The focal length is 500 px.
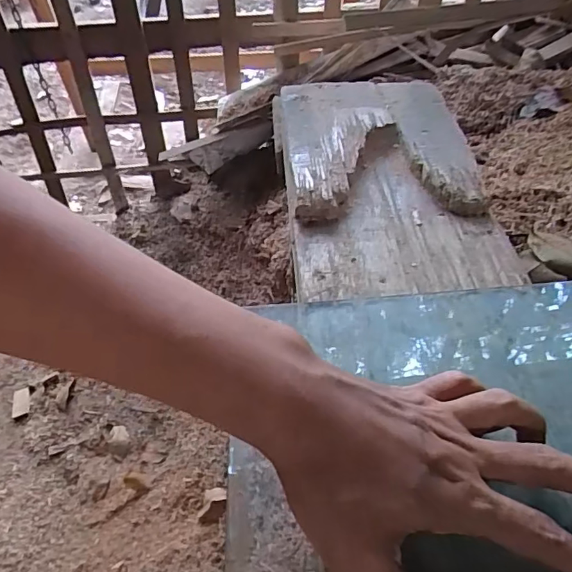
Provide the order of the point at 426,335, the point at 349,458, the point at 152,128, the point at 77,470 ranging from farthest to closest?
1. the point at 152,128
2. the point at 77,470
3. the point at 426,335
4. the point at 349,458

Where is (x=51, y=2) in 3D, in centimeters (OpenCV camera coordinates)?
(-52.4, -63.5, 112.1)

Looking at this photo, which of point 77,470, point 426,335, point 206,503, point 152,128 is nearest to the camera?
point 426,335

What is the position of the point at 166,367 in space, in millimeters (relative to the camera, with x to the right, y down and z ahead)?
(-52, 36, 220)

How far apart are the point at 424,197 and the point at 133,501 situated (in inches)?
32.81

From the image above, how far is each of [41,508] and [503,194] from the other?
101.4 centimetres

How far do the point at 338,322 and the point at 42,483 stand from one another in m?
0.941

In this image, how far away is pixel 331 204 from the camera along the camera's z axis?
431 mm

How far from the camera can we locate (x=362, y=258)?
0.407 meters

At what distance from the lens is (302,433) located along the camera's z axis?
220mm

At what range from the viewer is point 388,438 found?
0.233 m

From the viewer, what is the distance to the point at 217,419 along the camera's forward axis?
22.9cm

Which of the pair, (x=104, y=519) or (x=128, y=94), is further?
(x=128, y=94)

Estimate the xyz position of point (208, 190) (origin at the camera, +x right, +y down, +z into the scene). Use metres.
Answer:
(-0.196, -0.240, 1.261)

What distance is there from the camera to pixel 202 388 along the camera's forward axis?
22.2 cm

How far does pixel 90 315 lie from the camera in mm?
213

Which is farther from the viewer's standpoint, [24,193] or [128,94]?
[128,94]

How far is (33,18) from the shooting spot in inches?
47.27

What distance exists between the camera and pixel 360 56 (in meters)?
1.038

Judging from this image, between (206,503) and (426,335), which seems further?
(206,503)

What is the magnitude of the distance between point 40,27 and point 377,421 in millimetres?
1256

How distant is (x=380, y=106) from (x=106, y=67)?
1318 mm

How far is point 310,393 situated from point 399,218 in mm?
254
